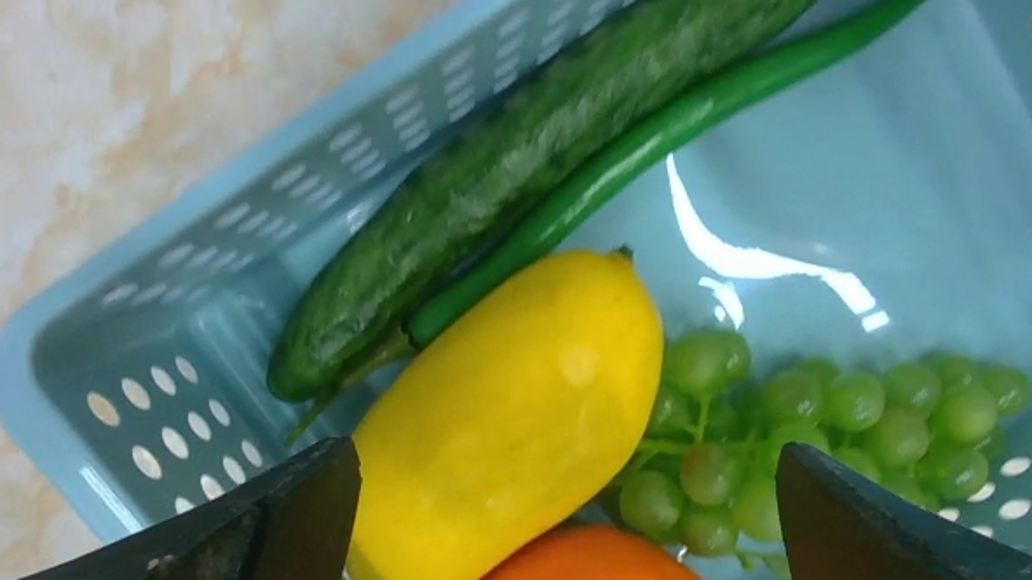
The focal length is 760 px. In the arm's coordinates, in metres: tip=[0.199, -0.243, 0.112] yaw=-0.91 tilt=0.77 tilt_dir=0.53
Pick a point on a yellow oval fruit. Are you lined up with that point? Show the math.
Yellow oval fruit: at (501, 434)
Spot straight below the gripper: (540, 425)
Error right in the picture ≈ -0.010 m
Error up in the picture ≈ -0.003 m
Picture right, in the arm's axes = (cos(yaw), sin(yaw)) = (cos(-0.91), sin(-0.91)) = (0.614, -0.790)
Picture up, in the arm's axes = (-sin(yaw), cos(yaw)) = (0.790, 0.614)
Move = error right × picture right + error up × picture up = -0.010 × (0.614, -0.790) + (-0.003) × (0.790, 0.614) = (-0.009, 0.006) m
Goal = tip + move = (0.199, -0.243) + (-0.009, 0.006) = (0.190, -0.237) m
Length of the move = √((-0.009)² + 0.006²) = 0.011 m
Lined up (within 0.02 m)? 0.011 < 0.02, so yes
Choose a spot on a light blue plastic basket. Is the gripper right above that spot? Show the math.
Light blue plastic basket: at (971, 199)
Spot straight below the gripper: (540, 425)
Error right in the picture ≈ 0.154 m
Error up in the picture ≈ 0.066 m
Picture right, in the arm's axes = (cos(yaw), sin(yaw)) = (cos(-0.91), sin(-0.91)) = (0.614, -0.790)
Picture up, in the arm's axes = (-sin(yaw), cos(yaw)) = (0.790, 0.614)
Move = error right × picture right + error up × picture up = 0.154 × (0.614, -0.790) + 0.066 × (0.790, 0.614) = (0.147, -0.081) m
Goal = tip + move = (0.199, -0.243) + (0.147, -0.081) = (0.346, -0.324) m
Length of the move = √(0.147² + (-0.081)²) = 0.168 m
Lined up (within 0.02 m)? 0.168 ≥ 0.02, so no
